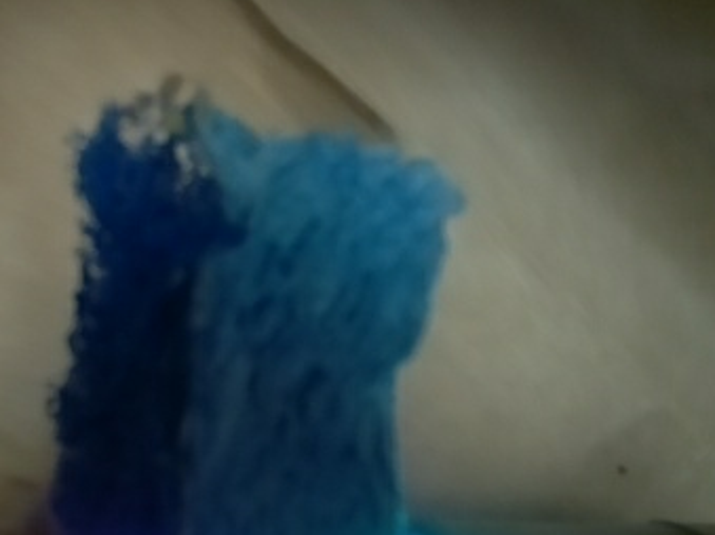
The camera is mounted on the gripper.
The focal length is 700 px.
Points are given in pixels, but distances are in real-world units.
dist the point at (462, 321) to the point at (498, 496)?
2.0 cm.
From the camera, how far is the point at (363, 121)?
7.9 cm.
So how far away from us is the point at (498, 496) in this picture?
7.8 cm.
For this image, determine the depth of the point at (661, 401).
8.1 cm.
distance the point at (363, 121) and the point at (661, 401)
4.5 cm.
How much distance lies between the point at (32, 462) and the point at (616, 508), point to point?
6.5 cm.
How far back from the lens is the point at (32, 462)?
6.9 cm.
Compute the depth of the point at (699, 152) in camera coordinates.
8.3 cm.
